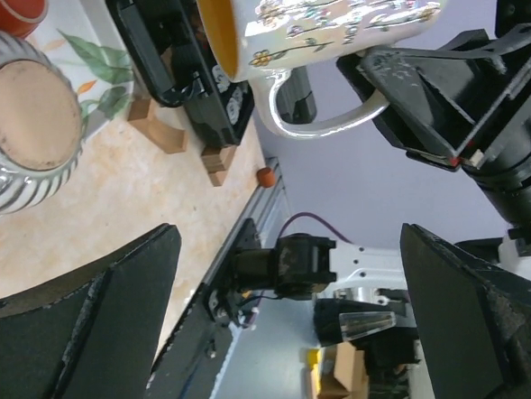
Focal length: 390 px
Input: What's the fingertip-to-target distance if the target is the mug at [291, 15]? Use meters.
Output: around 0.092 meters
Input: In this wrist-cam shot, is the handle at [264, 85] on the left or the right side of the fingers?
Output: left
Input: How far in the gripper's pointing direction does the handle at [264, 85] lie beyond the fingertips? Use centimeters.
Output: around 8.3 centimeters
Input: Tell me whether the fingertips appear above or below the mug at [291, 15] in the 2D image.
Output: below
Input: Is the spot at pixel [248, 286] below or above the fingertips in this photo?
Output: below
